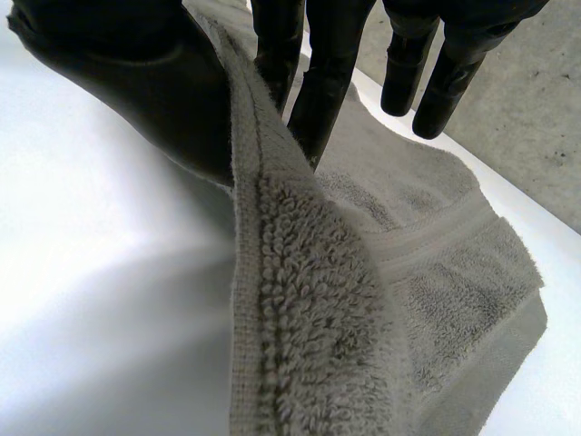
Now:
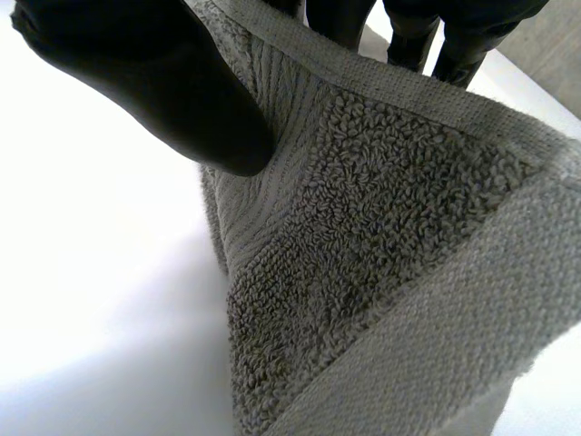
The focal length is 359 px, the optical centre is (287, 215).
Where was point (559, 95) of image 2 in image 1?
[456, 137]
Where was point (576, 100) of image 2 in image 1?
[470, 140]
